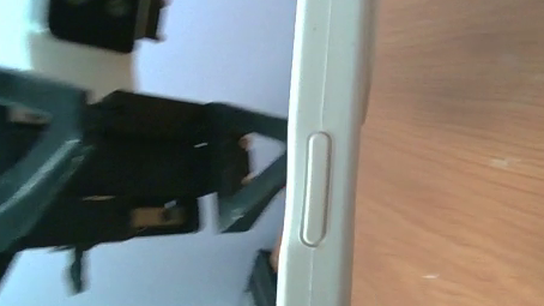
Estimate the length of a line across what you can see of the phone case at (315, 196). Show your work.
True size: about 1.0 cm
Endpoints: (287, 194), (354, 199)
Apparent size = sqrt((354 - 287)^2 + (199 - 194)^2) = 67 px
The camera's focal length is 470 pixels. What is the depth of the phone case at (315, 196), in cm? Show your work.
Depth = focal length * true size / apparent size = 470 * 1.0 / 67 = 7.0 cm
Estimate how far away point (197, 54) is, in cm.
62.8
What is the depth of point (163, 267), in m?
0.698
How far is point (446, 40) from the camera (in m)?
0.349
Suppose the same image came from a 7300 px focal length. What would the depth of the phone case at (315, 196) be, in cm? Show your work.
Depth = focal length * true size / apparent size = 7300 * 1.0 / 67 = 109.0 cm
